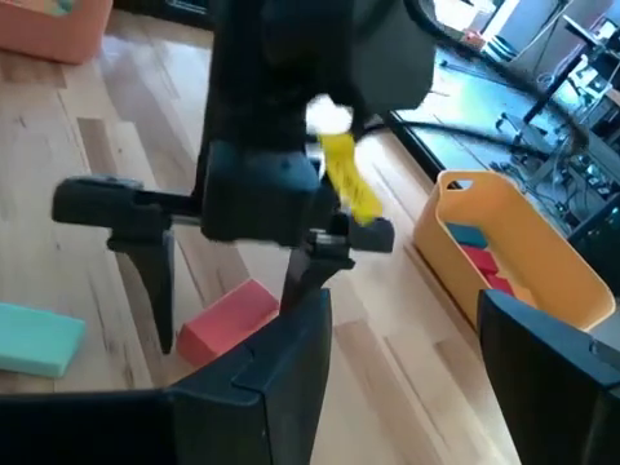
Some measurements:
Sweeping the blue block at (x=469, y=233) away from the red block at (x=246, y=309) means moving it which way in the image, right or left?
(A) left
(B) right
B
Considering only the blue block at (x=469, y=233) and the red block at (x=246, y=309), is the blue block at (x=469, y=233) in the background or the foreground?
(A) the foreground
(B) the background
B
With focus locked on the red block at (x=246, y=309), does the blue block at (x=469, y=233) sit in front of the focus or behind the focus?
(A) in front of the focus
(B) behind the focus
B
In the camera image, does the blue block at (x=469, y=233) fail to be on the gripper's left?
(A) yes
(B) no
A
